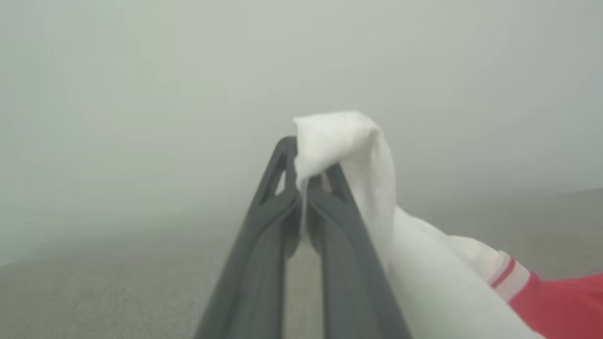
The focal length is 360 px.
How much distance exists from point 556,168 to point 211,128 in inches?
26.99

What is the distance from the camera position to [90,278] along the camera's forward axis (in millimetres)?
413

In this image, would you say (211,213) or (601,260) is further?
(211,213)

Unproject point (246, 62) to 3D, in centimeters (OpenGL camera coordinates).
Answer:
(-8.5, 16.5, -54.1)

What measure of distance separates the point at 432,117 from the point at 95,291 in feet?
1.78

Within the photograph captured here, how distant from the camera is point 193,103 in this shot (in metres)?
0.57

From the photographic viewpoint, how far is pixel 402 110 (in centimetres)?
61.1

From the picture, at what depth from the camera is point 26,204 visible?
2.078ft

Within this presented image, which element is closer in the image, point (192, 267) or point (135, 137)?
point (192, 267)

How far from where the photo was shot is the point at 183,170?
62.7 centimetres

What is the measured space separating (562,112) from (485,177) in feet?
0.63

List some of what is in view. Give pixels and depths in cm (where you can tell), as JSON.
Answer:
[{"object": "sleeve", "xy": [418, 278]}, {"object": "plain pale wall", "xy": [145, 15], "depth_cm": 49.3}, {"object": "grey cloth-covered bench", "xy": [35, 323], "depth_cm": 36.3}]

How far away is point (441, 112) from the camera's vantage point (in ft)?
2.04

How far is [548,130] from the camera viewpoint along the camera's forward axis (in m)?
0.67

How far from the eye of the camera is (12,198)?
2.050 feet

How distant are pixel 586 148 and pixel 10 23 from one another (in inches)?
40.25

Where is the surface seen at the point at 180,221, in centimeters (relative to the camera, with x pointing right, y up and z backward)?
(-21.5, -9.1, -67.0)

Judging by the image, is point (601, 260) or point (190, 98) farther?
point (190, 98)
